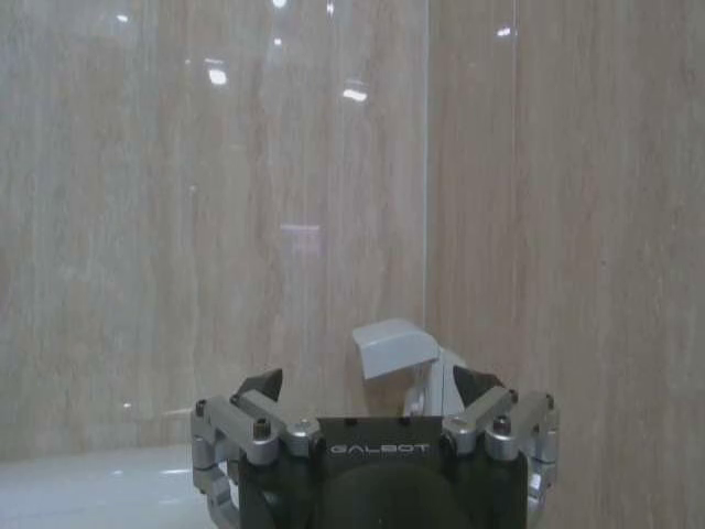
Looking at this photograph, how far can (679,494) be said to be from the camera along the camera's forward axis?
0.667 feet

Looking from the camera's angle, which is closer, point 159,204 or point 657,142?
point 657,142

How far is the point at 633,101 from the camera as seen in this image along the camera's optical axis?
0.759ft

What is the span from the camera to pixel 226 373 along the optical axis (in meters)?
0.481

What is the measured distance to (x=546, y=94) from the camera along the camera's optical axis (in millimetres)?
310

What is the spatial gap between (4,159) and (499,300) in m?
0.607

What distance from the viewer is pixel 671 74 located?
0.210 meters

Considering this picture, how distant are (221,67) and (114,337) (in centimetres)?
31.2

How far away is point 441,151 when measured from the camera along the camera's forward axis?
0.519 metres

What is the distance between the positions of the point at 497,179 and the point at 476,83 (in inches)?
4.11

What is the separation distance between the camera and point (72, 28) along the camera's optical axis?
0.468 m

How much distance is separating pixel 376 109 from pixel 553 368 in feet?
1.241

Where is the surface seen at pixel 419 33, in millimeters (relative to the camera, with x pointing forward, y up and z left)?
(572, 290, -100)

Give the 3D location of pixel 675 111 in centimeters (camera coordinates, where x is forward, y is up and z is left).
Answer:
(20.7, 7.1, -18.6)

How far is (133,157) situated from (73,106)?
0.088 meters

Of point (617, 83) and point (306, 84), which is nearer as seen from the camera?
point (617, 83)

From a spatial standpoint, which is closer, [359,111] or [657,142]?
[657,142]

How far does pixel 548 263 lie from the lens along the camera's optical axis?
30.7 cm

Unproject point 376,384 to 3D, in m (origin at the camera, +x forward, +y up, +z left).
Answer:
(0.521, -0.120, -0.028)

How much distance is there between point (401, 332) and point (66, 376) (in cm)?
43.6

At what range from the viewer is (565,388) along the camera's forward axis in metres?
0.287
